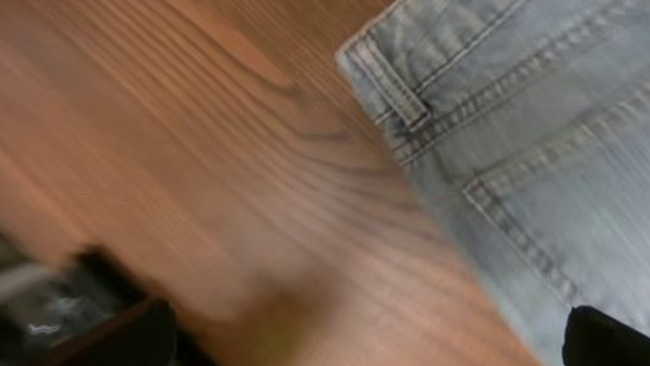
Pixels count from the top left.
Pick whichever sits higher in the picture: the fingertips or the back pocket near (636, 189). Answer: The back pocket near (636, 189)
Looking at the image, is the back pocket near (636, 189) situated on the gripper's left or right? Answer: Right
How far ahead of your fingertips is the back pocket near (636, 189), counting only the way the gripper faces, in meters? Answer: 0.103 meters
